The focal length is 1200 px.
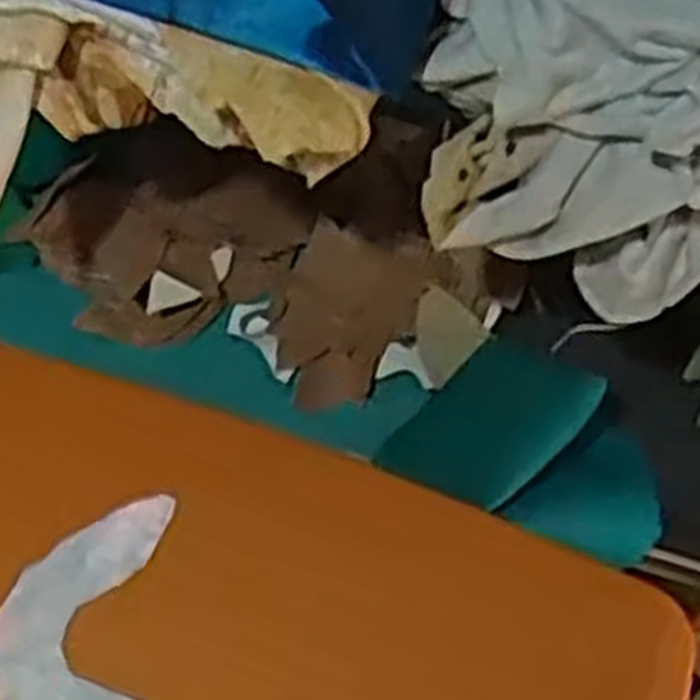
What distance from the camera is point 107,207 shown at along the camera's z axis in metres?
0.807

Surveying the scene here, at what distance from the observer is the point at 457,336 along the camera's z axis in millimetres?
764

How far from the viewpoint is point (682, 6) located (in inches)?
18.73

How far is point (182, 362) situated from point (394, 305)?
140 millimetres

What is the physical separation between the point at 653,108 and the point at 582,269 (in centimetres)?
11.2

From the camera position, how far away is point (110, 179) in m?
0.810

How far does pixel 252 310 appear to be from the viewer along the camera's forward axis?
2.597 ft

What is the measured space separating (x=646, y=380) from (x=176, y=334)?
0.997ft

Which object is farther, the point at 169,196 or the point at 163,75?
the point at 169,196

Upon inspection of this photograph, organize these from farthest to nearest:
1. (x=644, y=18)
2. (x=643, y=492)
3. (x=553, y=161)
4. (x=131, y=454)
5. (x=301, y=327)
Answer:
(x=301, y=327) > (x=643, y=492) > (x=131, y=454) > (x=553, y=161) > (x=644, y=18)

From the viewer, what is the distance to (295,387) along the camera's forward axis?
76.4 cm

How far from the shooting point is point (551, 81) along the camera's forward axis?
518mm

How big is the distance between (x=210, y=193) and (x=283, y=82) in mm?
281

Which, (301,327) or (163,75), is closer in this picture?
(163,75)

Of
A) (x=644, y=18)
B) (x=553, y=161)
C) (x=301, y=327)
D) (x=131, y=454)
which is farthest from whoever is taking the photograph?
(x=301, y=327)

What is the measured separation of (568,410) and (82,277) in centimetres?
32.6

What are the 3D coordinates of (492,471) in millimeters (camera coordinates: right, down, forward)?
(88, 75, 751)

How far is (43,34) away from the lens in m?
0.566

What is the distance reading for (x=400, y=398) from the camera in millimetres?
758

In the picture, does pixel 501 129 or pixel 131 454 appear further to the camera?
pixel 131 454

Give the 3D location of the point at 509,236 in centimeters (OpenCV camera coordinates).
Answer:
(7.5, -5.4, 56.7)

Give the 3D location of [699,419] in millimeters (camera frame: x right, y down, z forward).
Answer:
(216, 43, 750)

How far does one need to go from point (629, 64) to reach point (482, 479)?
0.327 m
